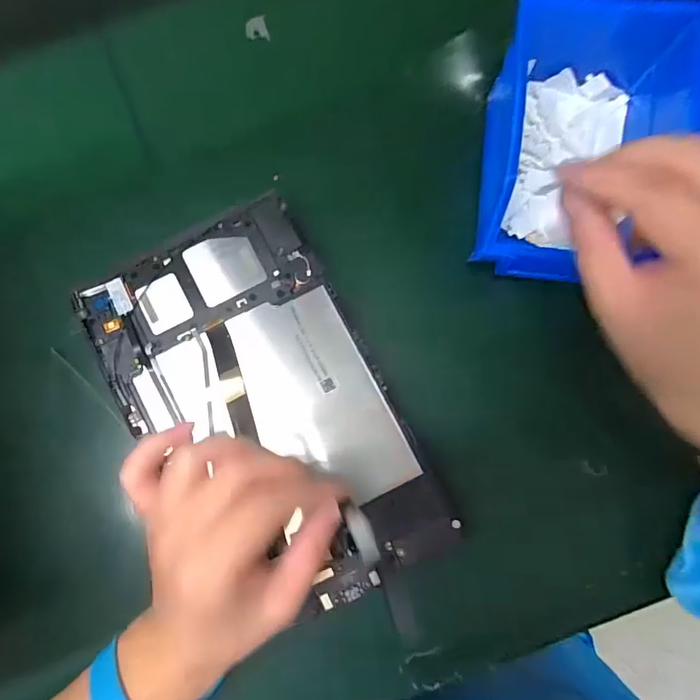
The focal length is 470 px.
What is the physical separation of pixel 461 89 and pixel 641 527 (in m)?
0.314

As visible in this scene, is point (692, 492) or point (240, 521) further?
point (692, 492)

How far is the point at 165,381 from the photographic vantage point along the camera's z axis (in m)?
0.276

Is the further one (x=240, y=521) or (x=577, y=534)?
(x=577, y=534)

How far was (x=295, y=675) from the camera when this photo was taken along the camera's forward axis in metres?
0.274

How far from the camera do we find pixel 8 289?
0.369 meters

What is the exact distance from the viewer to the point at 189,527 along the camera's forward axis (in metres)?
0.181

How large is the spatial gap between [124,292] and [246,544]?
18.3 centimetres

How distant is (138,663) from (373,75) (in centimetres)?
41.4

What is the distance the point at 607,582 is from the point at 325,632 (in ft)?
0.596

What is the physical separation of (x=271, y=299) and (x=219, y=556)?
0.163 m

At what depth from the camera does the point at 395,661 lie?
0.279 meters

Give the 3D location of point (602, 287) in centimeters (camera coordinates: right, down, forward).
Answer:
(11.0, -2.6, 24.0)

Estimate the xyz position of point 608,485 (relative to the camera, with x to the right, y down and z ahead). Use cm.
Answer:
(15.8, 8.8, 31.8)

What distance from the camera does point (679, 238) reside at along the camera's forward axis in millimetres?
213

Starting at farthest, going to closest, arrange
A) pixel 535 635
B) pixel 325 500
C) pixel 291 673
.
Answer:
pixel 535 635 > pixel 291 673 > pixel 325 500

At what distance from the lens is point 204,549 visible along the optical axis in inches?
6.99

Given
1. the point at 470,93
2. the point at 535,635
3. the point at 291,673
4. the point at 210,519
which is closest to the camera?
the point at 210,519

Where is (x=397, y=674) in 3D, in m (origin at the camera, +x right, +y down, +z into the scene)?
(0.027, 0.200, 0.276)

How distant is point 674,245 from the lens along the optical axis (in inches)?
8.45

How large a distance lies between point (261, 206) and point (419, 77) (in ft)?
0.531

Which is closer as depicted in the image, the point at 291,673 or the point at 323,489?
the point at 323,489

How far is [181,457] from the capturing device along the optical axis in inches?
7.73
